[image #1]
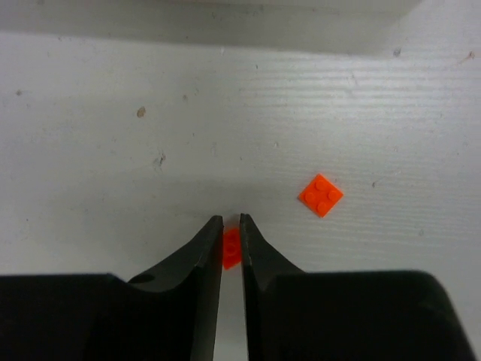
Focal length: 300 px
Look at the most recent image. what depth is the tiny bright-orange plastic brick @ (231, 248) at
15.6cm.
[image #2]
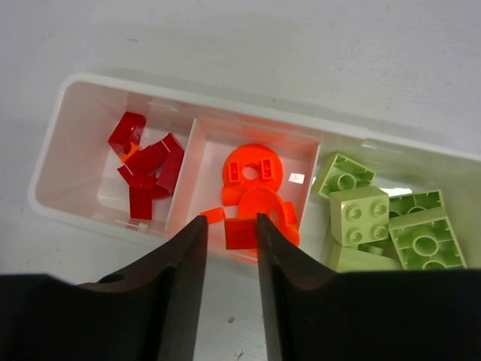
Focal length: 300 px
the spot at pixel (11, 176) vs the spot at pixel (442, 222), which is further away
The spot at pixel (11, 176).
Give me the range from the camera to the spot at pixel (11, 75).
27.5cm.
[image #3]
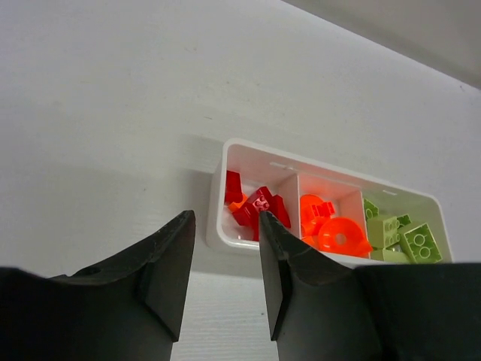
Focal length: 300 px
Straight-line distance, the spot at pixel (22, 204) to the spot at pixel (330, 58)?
46.9cm.
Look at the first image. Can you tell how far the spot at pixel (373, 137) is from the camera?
14.4cm.
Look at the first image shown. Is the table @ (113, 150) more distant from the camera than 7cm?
Yep.
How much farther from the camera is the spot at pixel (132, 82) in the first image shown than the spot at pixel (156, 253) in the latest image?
6.3cm.
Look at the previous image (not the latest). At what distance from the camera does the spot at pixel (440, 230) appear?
17.0cm.
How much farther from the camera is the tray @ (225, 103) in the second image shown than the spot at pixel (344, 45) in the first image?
4.2cm.
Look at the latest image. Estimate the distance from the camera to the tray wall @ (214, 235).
23.7cm.
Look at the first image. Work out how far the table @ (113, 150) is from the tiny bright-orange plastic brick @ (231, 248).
8.1cm.
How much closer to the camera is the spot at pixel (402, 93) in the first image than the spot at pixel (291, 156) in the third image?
14.4cm.
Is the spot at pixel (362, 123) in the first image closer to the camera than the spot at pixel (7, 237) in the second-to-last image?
Yep.
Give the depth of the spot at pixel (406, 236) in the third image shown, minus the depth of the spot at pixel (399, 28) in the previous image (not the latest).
10.2cm.
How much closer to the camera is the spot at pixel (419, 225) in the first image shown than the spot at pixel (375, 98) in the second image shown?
8.8cm.
